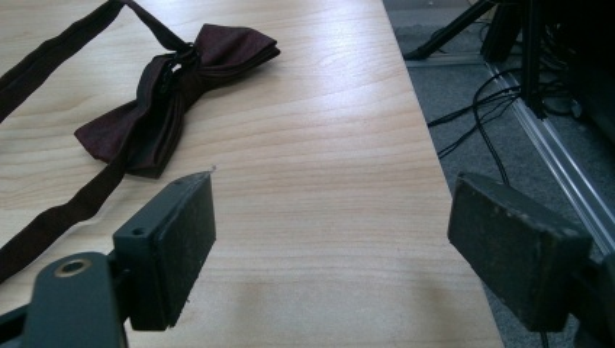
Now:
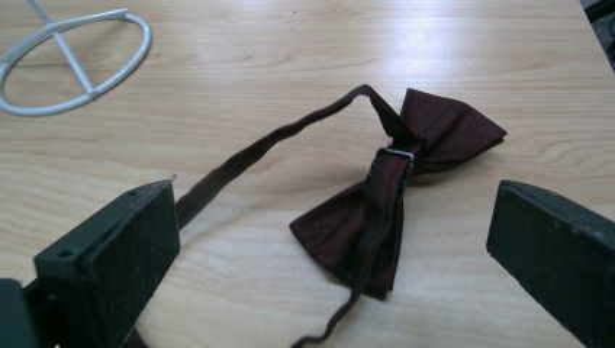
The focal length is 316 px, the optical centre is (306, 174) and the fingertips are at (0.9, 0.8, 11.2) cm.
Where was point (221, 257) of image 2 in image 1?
[7, 178]
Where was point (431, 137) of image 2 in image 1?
[214, 52]
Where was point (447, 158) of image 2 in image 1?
[226, 66]
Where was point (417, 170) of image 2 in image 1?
[200, 80]
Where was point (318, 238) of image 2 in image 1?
[100, 141]
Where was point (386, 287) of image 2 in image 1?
[157, 169]
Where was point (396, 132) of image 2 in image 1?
[175, 46]
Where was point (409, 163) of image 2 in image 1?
[173, 61]
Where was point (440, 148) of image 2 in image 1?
[223, 61]
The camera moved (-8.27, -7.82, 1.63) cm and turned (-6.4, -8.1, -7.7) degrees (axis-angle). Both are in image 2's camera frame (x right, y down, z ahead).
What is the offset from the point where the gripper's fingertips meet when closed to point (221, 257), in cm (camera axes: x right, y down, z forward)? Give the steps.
Same point in image 1: (7, 178)
Lens distortion: small
With the camera's turn undone = (7, 178) rotated by (6.4, 8.1, 7.7) degrees = (84, 111)
Disparity in y = 111 - 257 = -146 px
Pixels from centre = 111 - 174 = -63 px
Depth = (focal length * move down - pixels from centre * move ahead) / disparity = (316 * (-7.82) - (-63) * 1.63) / (-146) = (-2471.12 - (-102.69)) / (-146) = -2368.43 / (-146) = 16.2 cm
Right of the camera = (x - centre x) * depth / focal length = (221 - 306) * 16.2 / 316 = -4.4 cm
Down from the camera = (y - centre y) * depth / focal length = (257 - 174) * 16.2 / 316 = 4.3 cm
Offset = (right, down, depth) - fingertips = (-4.4, 4.3, 16.2) - (0.9, 0.8, 11.2) = (-5.3, 3.5, 5.0) cm
Between the fingers? no
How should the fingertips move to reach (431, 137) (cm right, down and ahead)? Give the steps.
Same point in image 1: (214, 52)
Lens distortion: small
With the camera's turn undone = (214, 52) rotated by (6.4, 8.1, 7.7) degrees = (277, 5)
Disparity in x = 277 - 431 = -154 px
Pixels from centre = 277 - 306 = -29 px
Depth = (focal length * move right - pixels from centre * move ahead) / disparity = (316 * (-8.27) - (-29) * 1.63) / (-154) = (-2613.32 - (-47.27)) / (-154) = -2566.05 / (-154) = 16.7 cm
Right of the camera = (x - centre x) * depth / focal length = (431 - 306) * 16.7 / 316 = 6.6 cm
Down from the camera = (y - centre y) * depth / focal length = (137 - 174) * 16.7 / 316 = -2.0 cm
Offset = (right, down, depth) - fingertips = (6.6, -2.0, 16.7) - (0.9, 0.8, 11.2) = (5.7, -2.8, 5.5) cm
Between the fingers? no
